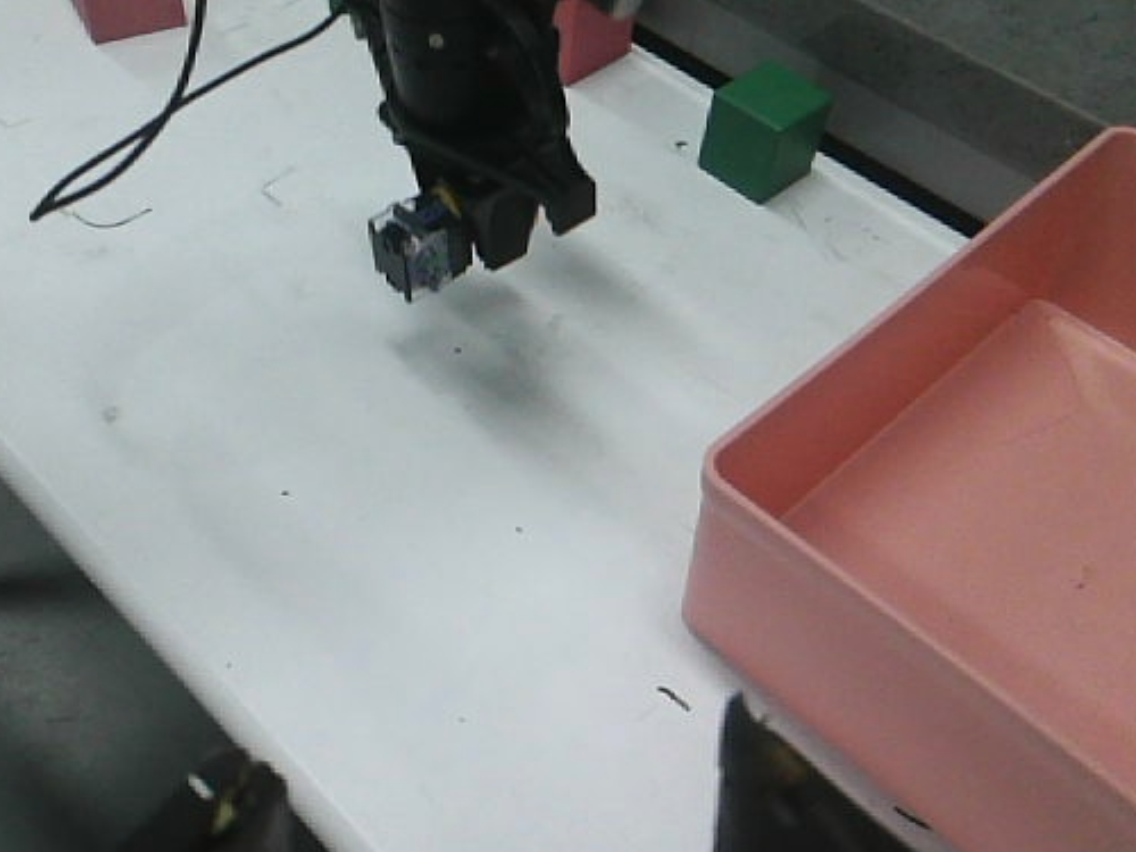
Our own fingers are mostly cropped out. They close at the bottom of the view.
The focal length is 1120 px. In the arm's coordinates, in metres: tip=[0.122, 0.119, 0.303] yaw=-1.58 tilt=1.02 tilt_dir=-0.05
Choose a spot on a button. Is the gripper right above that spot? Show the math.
Button: at (414, 241)
Where the gripper would land: below the image
Offset right in the image ≈ -0.017 m
Offset up in the image ≈ 0.353 m
Image right, in the arm's axes = (cos(yaw), sin(yaw)) = (cos(-1.58), sin(-1.58)) = (-0.009, -1.000)
Image up, in the arm's axes = (-sin(yaw), cos(yaw)) = (1.000, -0.009)
Move = offset right * image right + offset up * image up = -0.017 * (-0.009, -1.000) + 0.353 * (1.000, -0.009) = (0.353, 0.014) m
Target = tip + move = (0.122, 0.119) + (0.353, 0.014) = (0.475, 0.133) m
Length of the move = sqrt(0.353^2 + 0.014^2) = 0.353 m
Lined up (within 0.02 m)? 0.353 >= 0.02, so no
